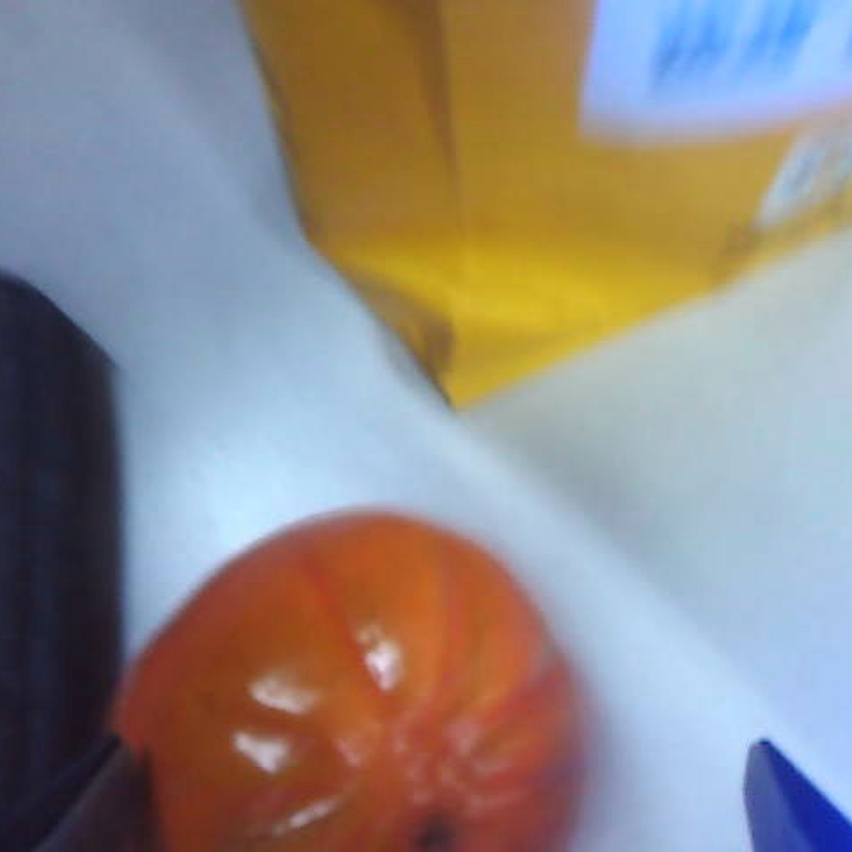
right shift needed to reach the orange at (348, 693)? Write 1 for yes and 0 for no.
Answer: 0
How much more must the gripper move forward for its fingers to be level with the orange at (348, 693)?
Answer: 0.6 in
